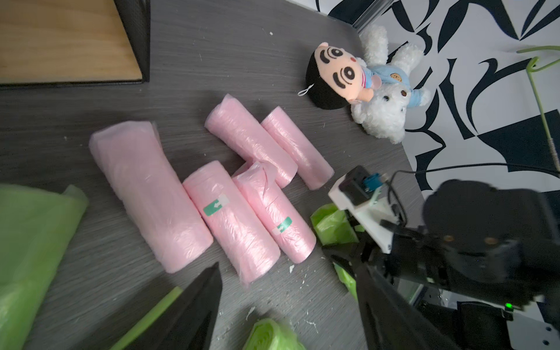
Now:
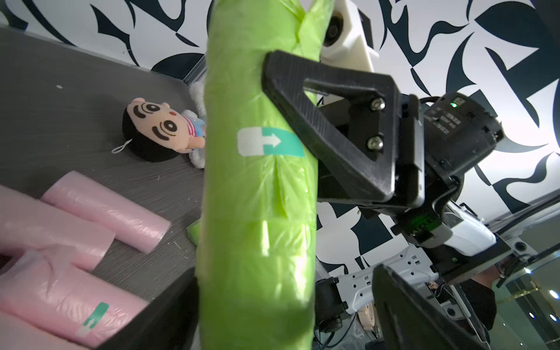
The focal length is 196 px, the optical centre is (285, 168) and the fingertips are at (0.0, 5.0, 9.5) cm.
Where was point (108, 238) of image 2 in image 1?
[294, 167]
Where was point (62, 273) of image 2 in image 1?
[271, 184]
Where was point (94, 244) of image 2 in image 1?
[285, 170]
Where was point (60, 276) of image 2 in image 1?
[270, 186]
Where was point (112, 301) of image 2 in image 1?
[293, 218]
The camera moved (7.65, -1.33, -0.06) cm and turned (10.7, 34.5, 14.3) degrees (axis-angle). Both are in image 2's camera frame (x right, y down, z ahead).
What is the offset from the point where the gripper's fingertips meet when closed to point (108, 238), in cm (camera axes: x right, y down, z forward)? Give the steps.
Same point in image 1: (294, 167)
Lens distortion: small
Without the rotation = (294, 167) rotated by (-10.7, -34.5, -14.3) degrees = (168, 222)
Disparity in x = 168 − 108 = 60 px
Pixels from centre = 168 − 285 = -117 px
Depth = (focal length × move right − pixels from centre × move ahead) / disparity = (196 × 7.65 − (-117) × (-0.06)) / 60 = (1499.4 − 7.02) / 60 = 1492.38 / 60 = 24.9 cm
Right of the camera ≈ -22.6 cm
Down from the camera ≈ 8.3 cm
Offset = (right, down, depth) − fingertips = (-22.6, 8.3, 24.9) − (0.0, 5.0, 9.5) = (-22.6, 3.3, 15.4) cm
Between the fingers? no
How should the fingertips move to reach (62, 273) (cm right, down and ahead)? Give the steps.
Same point in image 1: (271, 184)
Lens distortion: small
Without the rotation = (271, 184) rotated by (-10.7, -34.5, -14.3) degrees = (138, 255)
Disparity in x = 138 − 62 = 76 px
Pixels from centre = 138 − 285 = -147 px
Depth = (focal length × move right − pixels from centre × move ahead) / disparity = (196 × 7.65 − (-147) × (-0.06)) / 76 = (1499.4 − 8.82) / 76 = 1490.58 / 76 = 19.6 cm
Right of the camera ≈ -22.3 cm
Down from the camera ≈ 9.9 cm
Offset = (right, down, depth) − fingertips = (-22.3, 9.9, 19.6) − (0.0, 5.0, 9.5) = (-22.3, 4.9, 10.1) cm
Between the fingers? no
